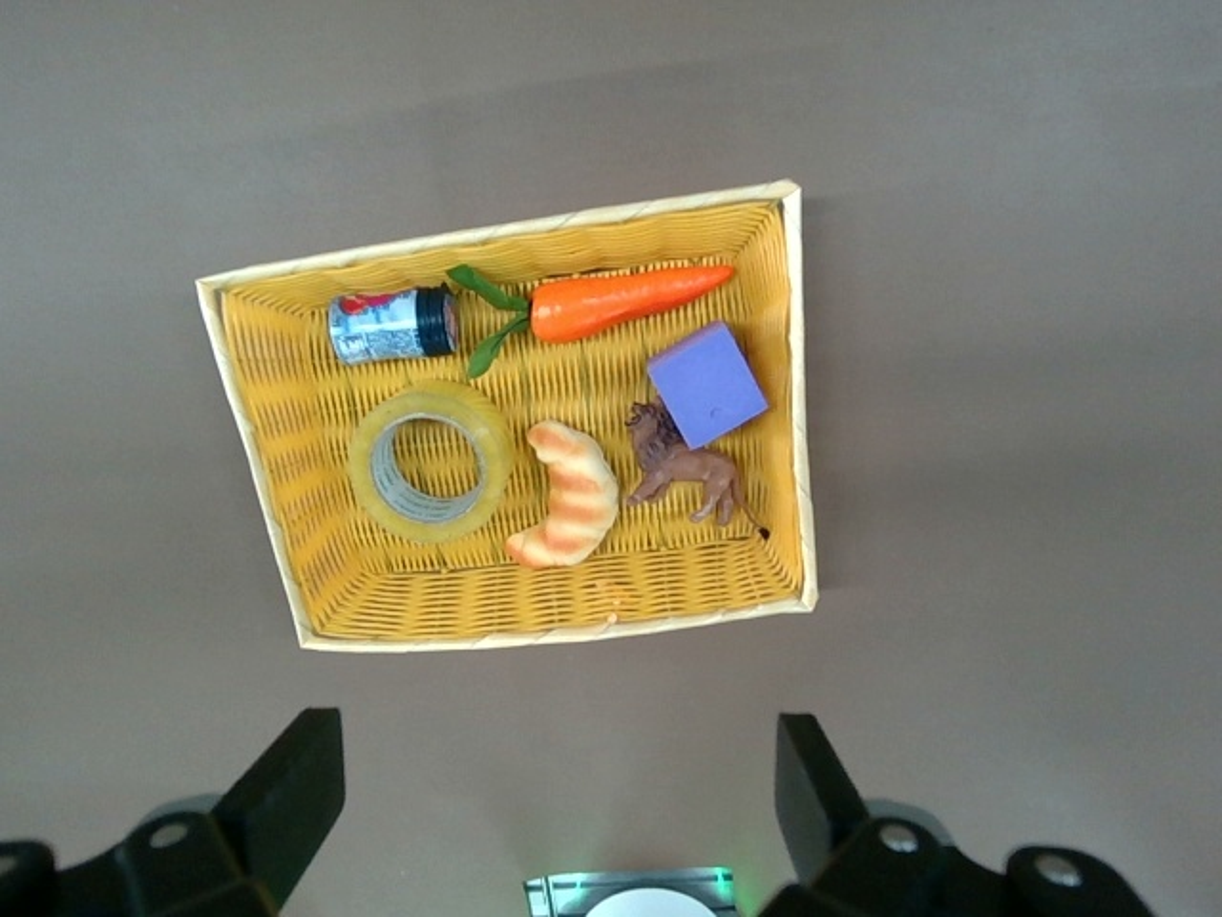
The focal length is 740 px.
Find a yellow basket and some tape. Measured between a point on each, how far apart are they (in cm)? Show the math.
Yellow basket: pixel (371, 591), depth ≈ 59.5 cm
Tape: pixel (405, 511), depth ≈ 54.1 cm
Gap in the image plane ≈ 8.1 cm
Depth gap = 59.5 - 54.1 = 5.4 cm
Straight-line distance = √(gap in the image plane² + depth gap²) = √(8.1² + 5.4²) = 9.7 cm
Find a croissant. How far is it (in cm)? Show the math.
Location: (583, 501)
Opposite edges: (555, 564), (580, 433)
Apparent size = √((580 - 555)² + (564 - 433)²) = 133 px
Real size ≈ 10.3 cm
Distance = focal length × real size / apparent size = 740 × 10.3 / 133 = 57.3 cm
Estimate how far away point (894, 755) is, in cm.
63.5
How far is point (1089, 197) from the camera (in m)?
0.50
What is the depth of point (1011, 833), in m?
0.65
